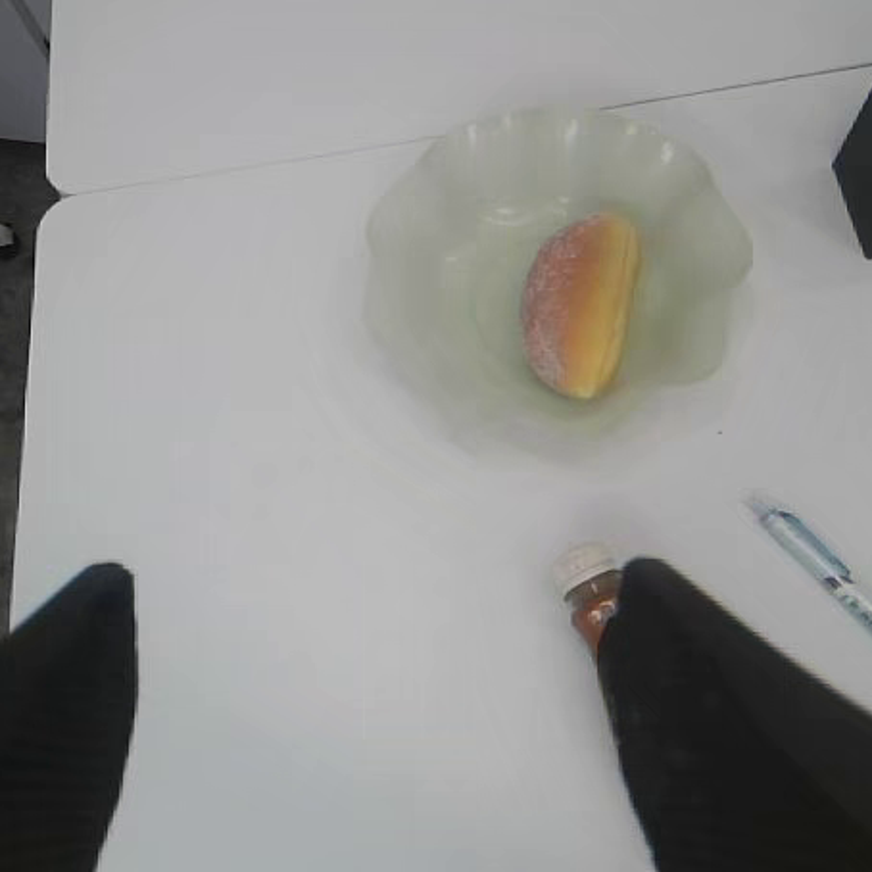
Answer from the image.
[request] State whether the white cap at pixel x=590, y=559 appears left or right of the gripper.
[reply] Right.
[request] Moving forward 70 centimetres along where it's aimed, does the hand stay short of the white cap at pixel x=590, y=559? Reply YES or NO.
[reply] NO.
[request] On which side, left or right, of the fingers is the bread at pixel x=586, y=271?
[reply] Right.
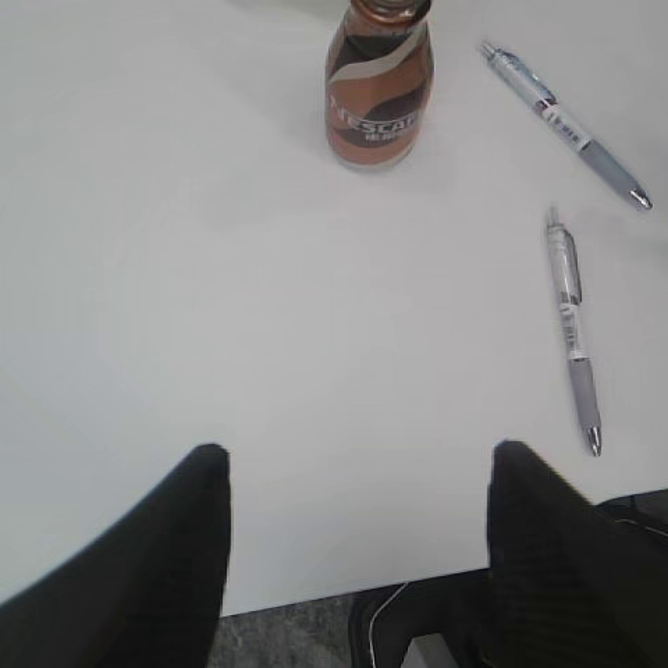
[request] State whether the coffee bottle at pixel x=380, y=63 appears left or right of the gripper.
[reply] Right.
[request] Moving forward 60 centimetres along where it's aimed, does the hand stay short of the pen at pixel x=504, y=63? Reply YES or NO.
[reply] NO.
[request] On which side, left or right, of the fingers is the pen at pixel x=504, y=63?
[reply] Right.
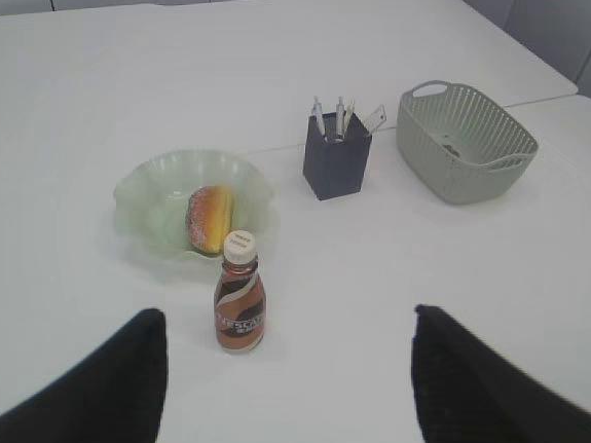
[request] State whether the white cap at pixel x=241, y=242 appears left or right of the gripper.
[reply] Left.
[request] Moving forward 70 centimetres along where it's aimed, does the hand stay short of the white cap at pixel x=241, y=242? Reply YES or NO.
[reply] NO.
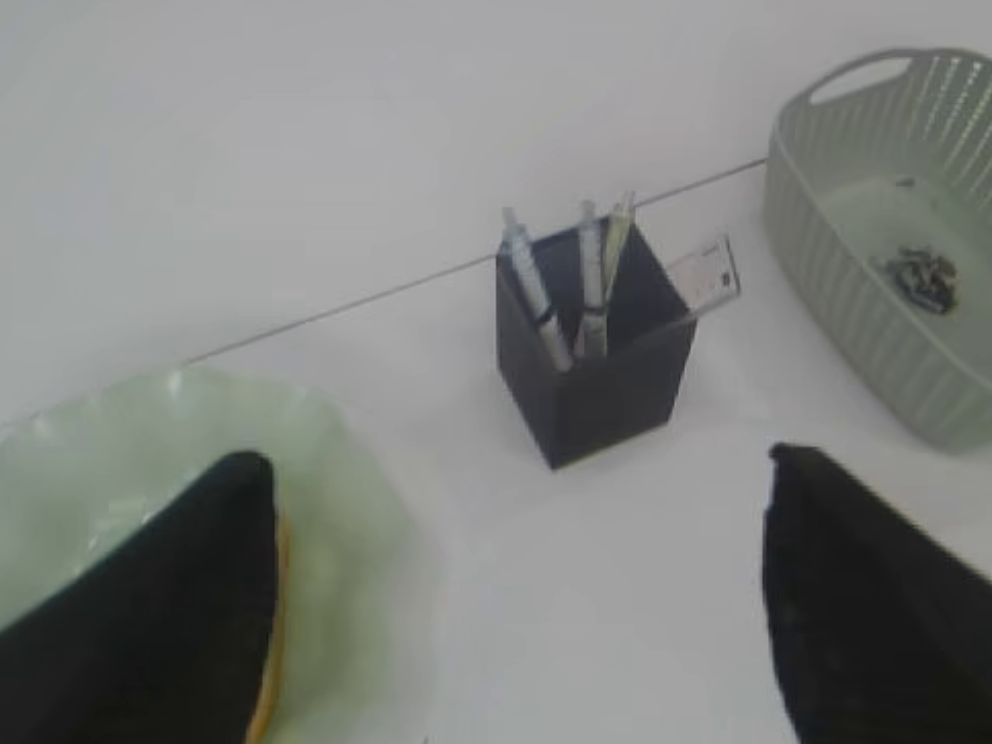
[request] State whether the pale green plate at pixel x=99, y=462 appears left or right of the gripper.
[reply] Left.
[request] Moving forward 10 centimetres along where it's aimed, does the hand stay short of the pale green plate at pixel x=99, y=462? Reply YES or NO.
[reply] YES.
